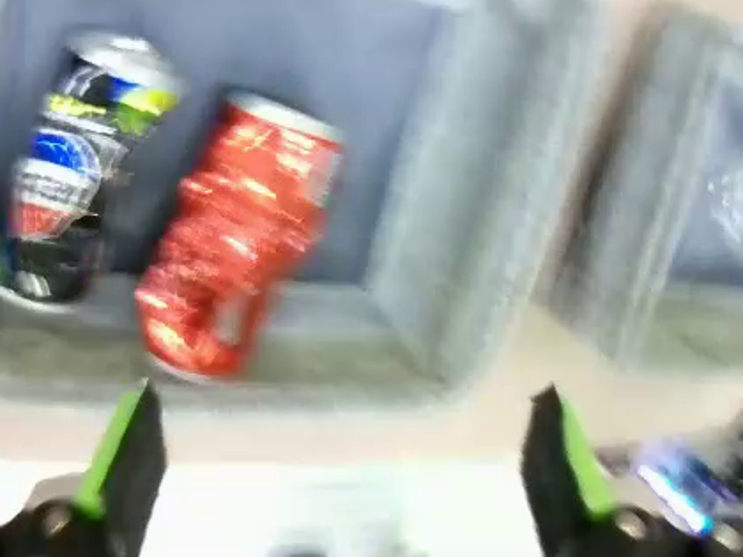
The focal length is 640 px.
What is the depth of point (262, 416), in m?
0.279
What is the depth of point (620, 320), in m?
0.330
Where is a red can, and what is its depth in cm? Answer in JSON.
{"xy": [225, 241], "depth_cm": 26.9}
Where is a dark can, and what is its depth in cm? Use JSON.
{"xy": [76, 186], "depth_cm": 24.5}
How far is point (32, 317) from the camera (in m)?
0.302
